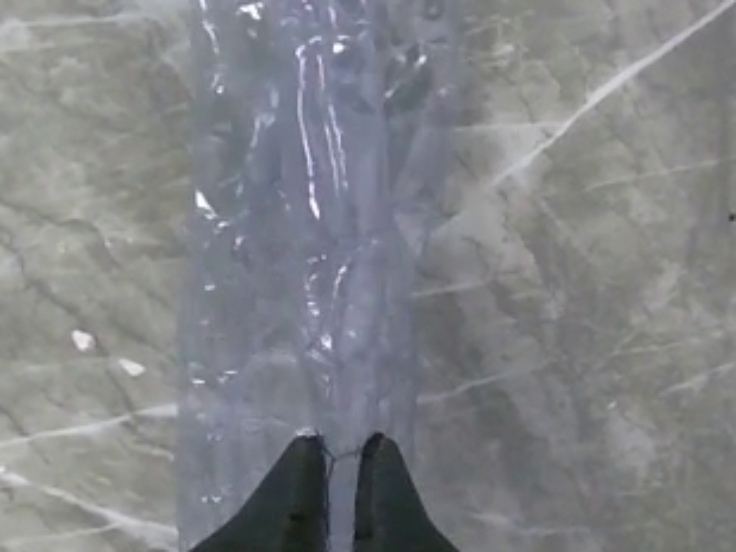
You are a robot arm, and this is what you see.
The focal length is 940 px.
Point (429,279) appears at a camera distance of 18.8 centimetres.
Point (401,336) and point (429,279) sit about 1.3 centimetres from each other.
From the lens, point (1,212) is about 17.0 centimetres away.
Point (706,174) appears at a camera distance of 18.8 centimetres.
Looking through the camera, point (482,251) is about 18.7 centimetres away.
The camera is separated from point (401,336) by 19.2 centimetres.
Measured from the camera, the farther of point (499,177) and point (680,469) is point (680,469).
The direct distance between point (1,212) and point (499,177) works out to 9.2 centimetres.
